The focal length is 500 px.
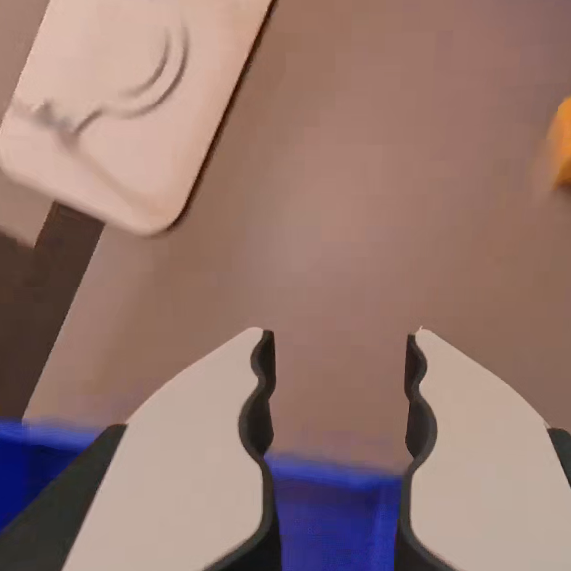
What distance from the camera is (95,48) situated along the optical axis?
1.338 feet

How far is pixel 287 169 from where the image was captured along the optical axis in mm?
358

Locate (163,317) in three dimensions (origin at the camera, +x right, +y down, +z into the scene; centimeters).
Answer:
(-8.4, 2.7, 36.7)

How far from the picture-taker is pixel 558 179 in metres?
0.293

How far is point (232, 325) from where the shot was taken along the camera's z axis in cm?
34.9

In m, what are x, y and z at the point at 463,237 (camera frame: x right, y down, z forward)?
(0.114, -0.028, 0.312)

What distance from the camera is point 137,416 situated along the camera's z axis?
95mm

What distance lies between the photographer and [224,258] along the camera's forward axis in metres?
0.361

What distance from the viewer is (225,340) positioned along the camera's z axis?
34.9cm

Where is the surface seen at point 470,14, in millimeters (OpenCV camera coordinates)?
(121, -167, 339)

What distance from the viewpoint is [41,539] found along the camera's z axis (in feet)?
0.227

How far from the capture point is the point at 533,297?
29.1cm
